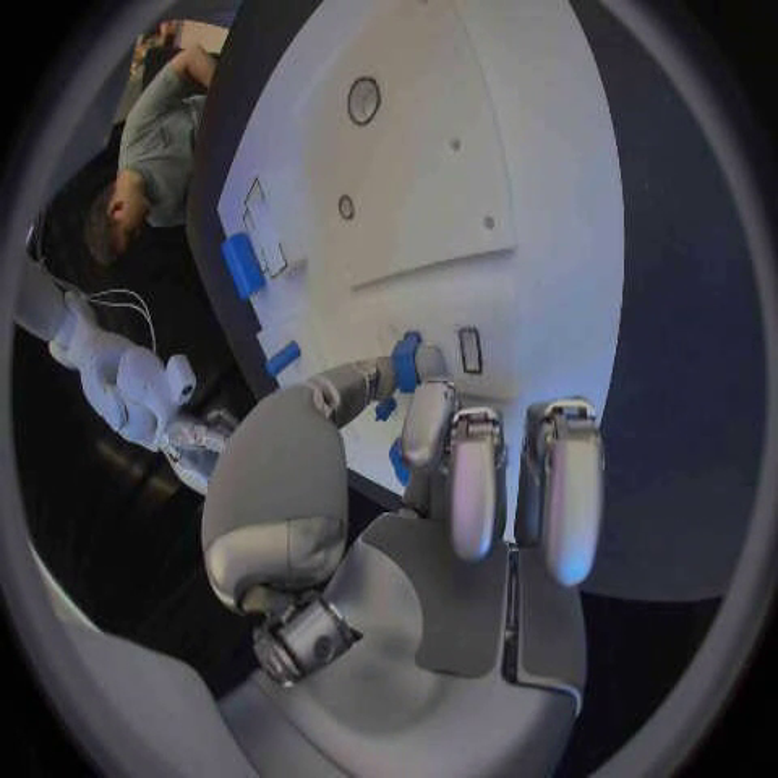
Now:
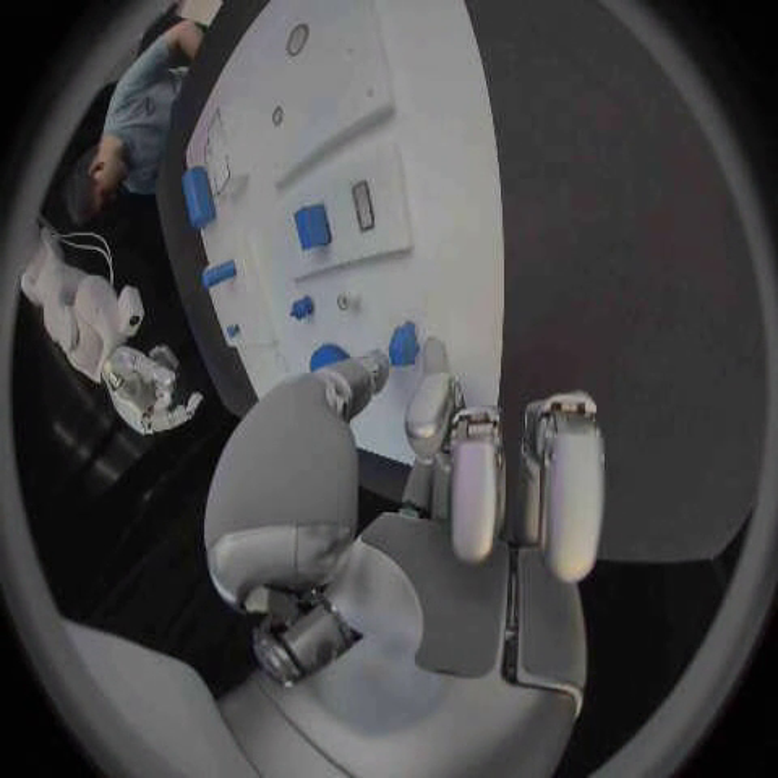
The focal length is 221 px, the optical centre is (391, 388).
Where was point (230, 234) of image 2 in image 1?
[288, 311]
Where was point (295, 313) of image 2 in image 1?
[381, 419]
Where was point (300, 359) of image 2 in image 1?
[376, 439]
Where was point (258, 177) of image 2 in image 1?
[322, 266]
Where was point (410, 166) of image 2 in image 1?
[530, 322]
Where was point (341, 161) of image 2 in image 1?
[443, 290]
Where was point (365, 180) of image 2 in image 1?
[476, 325]
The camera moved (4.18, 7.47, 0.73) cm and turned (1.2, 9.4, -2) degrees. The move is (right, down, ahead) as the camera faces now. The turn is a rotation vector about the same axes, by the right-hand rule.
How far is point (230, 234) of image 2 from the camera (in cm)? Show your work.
In image 1: (288, 311)
Lens distortion: too large to triangulate
Depth by eye: about 18.6 cm
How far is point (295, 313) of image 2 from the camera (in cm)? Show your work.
In image 1: (381, 419)
Lens distortion: too large to triangulate
Depth by eye: about 17.3 cm
